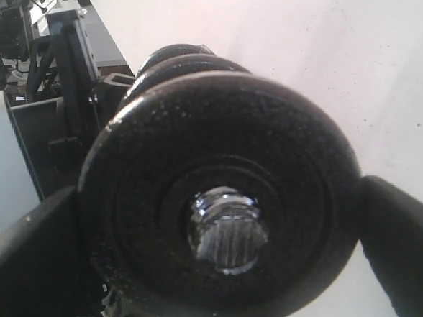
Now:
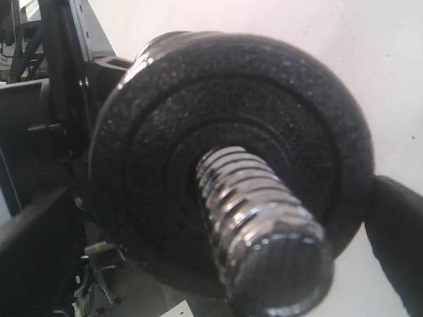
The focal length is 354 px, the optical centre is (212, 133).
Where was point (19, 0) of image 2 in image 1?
[31, 16]
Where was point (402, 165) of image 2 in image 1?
[410, 152]
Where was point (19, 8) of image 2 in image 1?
[31, 24]
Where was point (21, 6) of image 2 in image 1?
[33, 22]
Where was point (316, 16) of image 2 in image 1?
[317, 13]
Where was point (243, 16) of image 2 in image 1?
[247, 17]
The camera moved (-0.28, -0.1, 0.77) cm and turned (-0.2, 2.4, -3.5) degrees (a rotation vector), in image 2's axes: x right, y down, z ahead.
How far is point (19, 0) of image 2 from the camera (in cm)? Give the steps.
Same point in image 1: (31, 16)
Lens distortion: small
Corrected for the turn = (31, 16) rotated by (0.2, -2.4, 3.5) degrees = (19, 0)
Parallax in x = 19 - 19 = 0 px, too small to triangulate
Depth by eye ~ 167.7 cm
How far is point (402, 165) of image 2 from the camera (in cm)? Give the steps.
Same point in image 1: (410, 152)
Lens distortion: small
Corrected for the turn = (410, 152) rotated by (0.2, -2.4, 3.5) degrees = (389, 162)
Parallax in x = 389 - 402 = -13 px
Pixels from centre = 389 - 212 = 177 px
Depth = (focal length * move right - pixels from centre * move ahead) / parallax = (354 * (-0.28) - 177 * 0.77) / (-13) = (-99.12 - 136.29) / (-13) = -235.41 / (-13) = 18.1 cm
